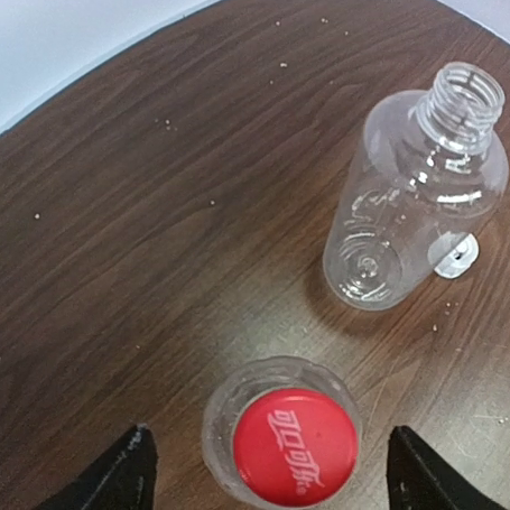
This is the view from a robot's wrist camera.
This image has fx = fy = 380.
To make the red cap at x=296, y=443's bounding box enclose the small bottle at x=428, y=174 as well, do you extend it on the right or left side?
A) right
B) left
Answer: A)
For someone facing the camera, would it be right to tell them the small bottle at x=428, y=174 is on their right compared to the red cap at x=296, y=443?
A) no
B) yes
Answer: A)
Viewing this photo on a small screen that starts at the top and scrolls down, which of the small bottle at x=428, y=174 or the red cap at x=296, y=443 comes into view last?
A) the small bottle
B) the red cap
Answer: B)
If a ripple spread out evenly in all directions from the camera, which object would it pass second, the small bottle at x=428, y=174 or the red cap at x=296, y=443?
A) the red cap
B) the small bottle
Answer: B)
